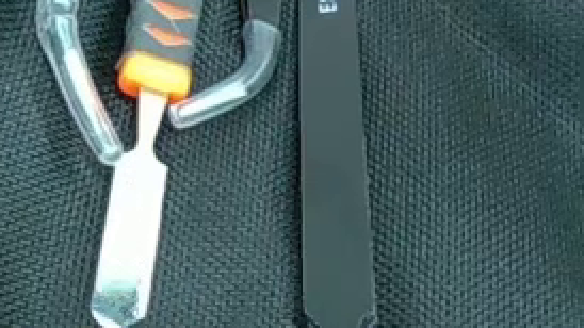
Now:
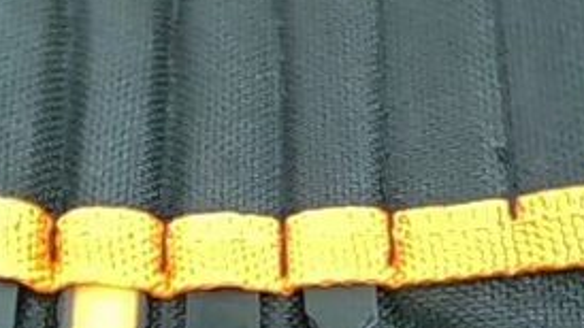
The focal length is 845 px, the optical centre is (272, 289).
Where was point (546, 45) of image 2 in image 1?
out of view
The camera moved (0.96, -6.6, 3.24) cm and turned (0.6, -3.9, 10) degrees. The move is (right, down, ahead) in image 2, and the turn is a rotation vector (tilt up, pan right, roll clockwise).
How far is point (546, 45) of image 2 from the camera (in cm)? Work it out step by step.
Match in image 1: out of view, so can't triangulate
Depth: about 11.2 cm
